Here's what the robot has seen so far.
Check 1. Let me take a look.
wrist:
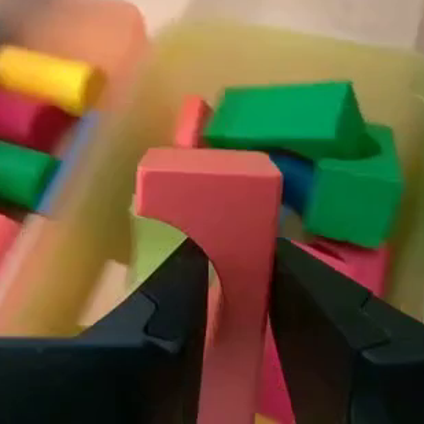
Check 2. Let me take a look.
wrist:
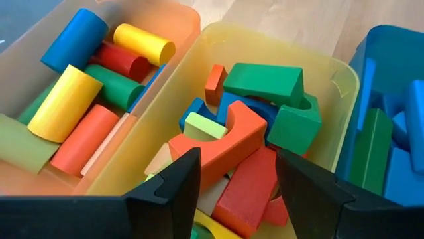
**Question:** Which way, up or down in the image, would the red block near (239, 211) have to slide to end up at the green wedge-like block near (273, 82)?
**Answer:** Up

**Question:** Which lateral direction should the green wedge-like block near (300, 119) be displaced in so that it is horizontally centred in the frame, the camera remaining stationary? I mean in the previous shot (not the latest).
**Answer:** Left

